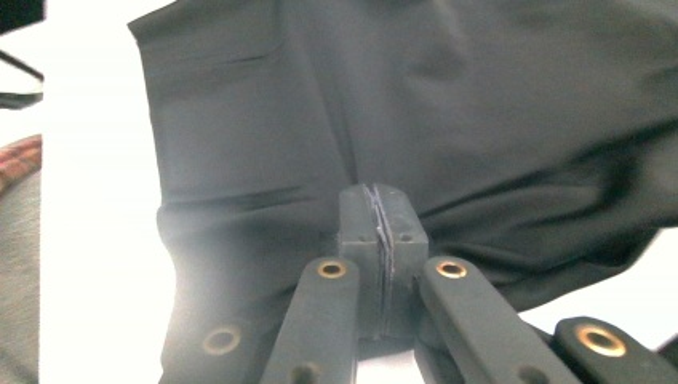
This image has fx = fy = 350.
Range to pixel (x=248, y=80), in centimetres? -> Estimated at 17.2 cm.
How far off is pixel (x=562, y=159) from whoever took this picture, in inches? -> Approximately 4.8 in.
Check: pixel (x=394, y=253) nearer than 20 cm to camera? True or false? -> True
